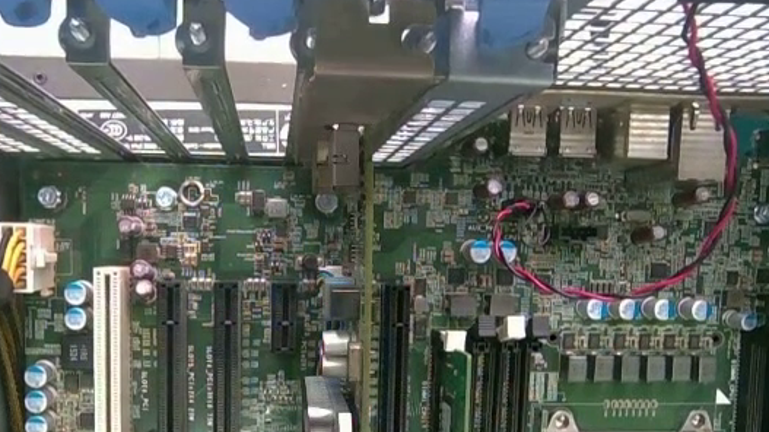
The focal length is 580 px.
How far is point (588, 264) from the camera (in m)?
0.218
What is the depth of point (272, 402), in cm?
21.5
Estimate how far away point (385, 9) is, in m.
0.101
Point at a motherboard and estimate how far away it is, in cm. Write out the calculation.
Location: (578, 416)
Edge pixels: (28, 362), (737, 374)
Apparent size = sqrt((737 - 28)**2 + (374 - 362)**2) = 709 px
True size ~ 27.2 cm
Distance from the camera = focal length * true size / apparent size = 580 * 27.2 / 709 = 22.3 cm
